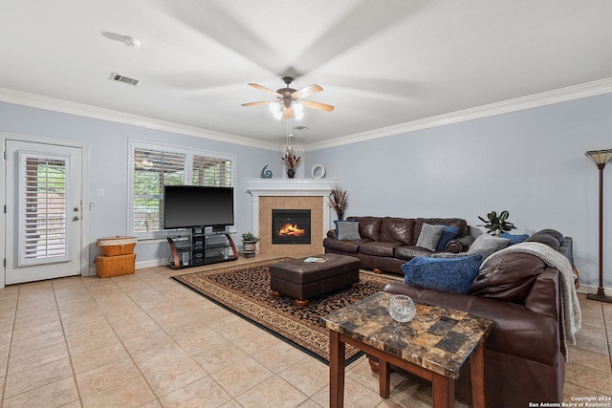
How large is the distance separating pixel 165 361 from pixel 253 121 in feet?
13.3

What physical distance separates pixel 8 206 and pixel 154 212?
6.02ft

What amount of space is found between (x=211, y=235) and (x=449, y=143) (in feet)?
15.3

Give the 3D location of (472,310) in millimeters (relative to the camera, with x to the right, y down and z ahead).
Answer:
(888, 565, 1537)

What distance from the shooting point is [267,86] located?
366 centimetres

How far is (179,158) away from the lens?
5.47 m

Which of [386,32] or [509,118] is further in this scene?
[509,118]

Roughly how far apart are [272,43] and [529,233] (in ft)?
13.7

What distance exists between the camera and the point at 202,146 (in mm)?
5758

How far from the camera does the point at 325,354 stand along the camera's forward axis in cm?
219

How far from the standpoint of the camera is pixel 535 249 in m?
1.65

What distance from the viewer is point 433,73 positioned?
325 cm

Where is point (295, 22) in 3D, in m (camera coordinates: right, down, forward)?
(-0.09, -1.48, 2.36)

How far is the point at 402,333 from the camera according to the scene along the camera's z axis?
1247 mm

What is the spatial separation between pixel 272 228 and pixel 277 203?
59 centimetres

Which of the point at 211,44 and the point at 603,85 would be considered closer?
the point at 211,44

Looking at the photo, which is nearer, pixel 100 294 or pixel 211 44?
pixel 211 44

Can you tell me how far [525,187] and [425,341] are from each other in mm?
3992

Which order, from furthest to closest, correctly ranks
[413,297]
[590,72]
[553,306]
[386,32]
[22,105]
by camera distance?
1. [22,105]
2. [590,72]
3. [386,32]
4. [413,297]
5. [553,306]

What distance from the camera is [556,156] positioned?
385 centimetres

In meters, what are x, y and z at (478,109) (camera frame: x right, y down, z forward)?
(2.65, -1.45, 4.43)

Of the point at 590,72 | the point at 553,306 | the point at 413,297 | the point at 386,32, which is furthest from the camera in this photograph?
the point at 590,72

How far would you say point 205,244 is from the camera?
211 inches
